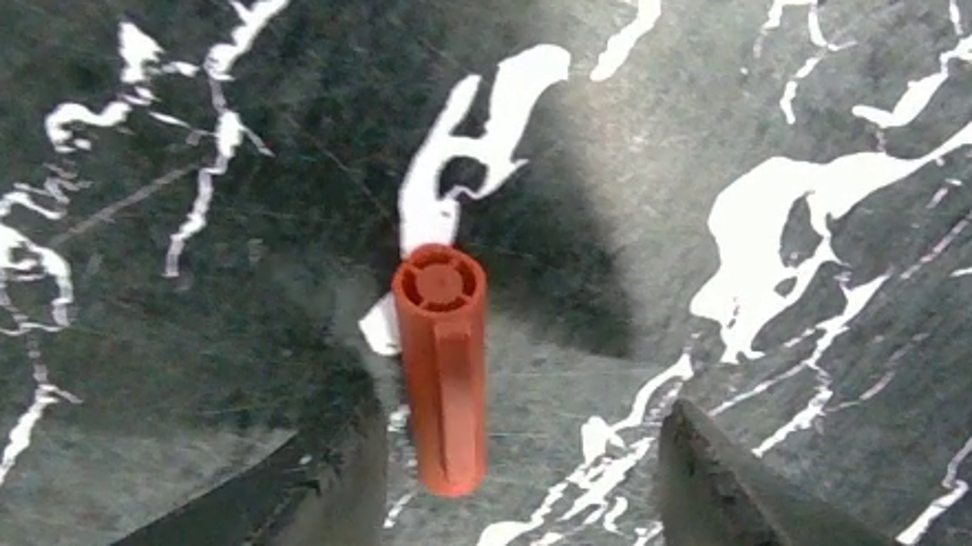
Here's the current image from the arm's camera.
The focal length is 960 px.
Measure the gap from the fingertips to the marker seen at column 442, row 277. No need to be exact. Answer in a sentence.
The marker seen at column 442, row 277 sits 3cm from the gripper's fingertips.
